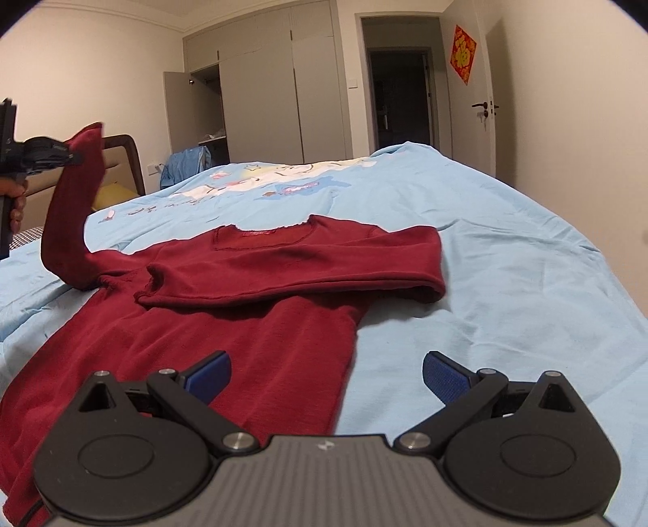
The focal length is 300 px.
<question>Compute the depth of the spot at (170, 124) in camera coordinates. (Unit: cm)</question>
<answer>The camera is 258.2 cm from the spot at (170, 124).</answer>
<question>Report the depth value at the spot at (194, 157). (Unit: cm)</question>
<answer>The spot at (194, 157) sits about 256.4 cm away.</answer>
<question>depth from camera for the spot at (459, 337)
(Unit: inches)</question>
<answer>8.7 in from the camera.</answer>
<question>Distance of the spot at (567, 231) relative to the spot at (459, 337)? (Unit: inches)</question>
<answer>About 12.3 in apart.</answer>
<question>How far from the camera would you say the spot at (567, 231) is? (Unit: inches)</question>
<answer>I'd estimate 13.6 in.</answer>
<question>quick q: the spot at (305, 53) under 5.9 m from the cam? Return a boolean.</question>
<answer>True</answer>
